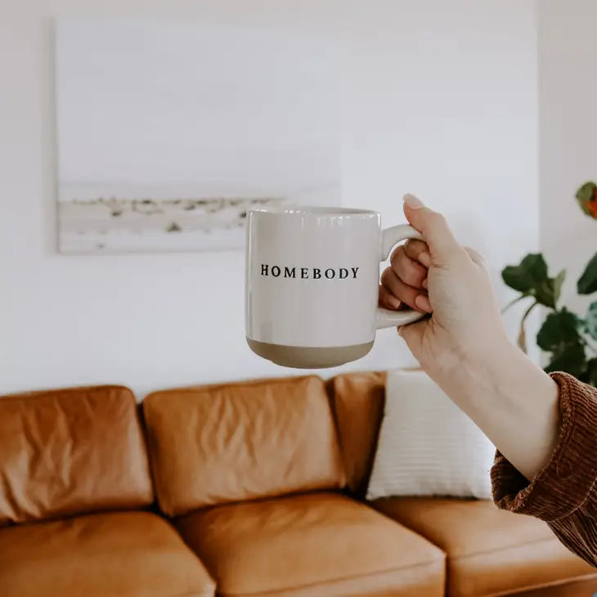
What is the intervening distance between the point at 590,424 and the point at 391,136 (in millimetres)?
2385

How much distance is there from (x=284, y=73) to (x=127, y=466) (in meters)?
1.45

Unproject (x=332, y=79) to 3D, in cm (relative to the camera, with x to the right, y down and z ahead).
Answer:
(12, -79, 302)

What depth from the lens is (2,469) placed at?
245cm

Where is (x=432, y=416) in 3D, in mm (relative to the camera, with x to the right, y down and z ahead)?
(436, 385, 2727)

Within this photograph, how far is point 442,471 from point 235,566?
0.80m

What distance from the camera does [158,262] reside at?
9.36 ft

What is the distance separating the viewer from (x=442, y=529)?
2.41 metres

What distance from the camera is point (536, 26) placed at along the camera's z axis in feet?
11.1

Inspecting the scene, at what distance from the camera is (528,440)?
3.02 ft

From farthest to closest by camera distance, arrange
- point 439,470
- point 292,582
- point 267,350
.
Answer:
point 439,470
point 292,582
point 267,350

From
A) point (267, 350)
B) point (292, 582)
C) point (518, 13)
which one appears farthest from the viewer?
point (518, 13)

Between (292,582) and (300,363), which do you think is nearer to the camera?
(300,363)

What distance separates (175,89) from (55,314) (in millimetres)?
849

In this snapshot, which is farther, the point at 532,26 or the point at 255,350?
the point at 532,26

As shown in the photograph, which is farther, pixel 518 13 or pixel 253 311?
pixel 518 13

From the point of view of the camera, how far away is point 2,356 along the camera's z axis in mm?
2686

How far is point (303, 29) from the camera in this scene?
2984 mm

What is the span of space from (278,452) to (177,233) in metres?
0.81

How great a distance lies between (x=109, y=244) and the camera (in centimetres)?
277

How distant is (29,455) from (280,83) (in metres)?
1.50

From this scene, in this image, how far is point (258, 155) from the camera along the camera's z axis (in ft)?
9.66

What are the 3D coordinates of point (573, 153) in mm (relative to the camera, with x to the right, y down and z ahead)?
(1105, -583, 3361)
